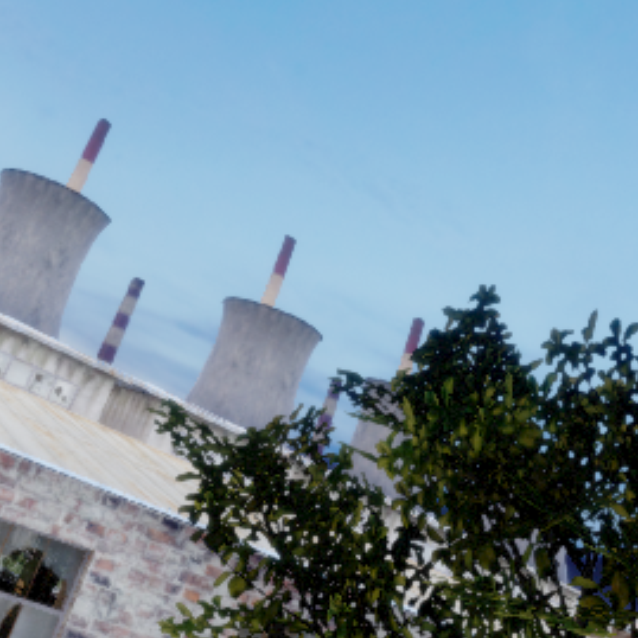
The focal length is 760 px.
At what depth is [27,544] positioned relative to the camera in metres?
32.0

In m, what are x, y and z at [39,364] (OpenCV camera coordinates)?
(-11.99, 1.83, 31.74)

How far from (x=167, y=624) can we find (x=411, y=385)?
3.64 m

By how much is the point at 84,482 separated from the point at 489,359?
5.24m

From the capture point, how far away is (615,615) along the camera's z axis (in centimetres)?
669

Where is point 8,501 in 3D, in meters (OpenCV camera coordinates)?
(-3.88, 2.20, 9.49)

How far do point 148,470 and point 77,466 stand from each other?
304cm

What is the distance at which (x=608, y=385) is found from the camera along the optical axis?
257 inches

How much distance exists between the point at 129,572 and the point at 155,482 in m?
2.22

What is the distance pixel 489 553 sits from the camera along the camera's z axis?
6.37 m

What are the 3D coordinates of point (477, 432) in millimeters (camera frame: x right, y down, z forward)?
(1174, 808, 6581)

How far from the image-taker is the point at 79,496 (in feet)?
33.1

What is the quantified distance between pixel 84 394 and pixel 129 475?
2237cm

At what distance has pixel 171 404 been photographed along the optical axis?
7.12 meters

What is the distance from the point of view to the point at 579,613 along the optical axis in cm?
675

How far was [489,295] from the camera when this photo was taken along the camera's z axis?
770 centimetres

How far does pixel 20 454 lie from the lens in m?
9.37

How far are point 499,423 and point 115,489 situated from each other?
553cm
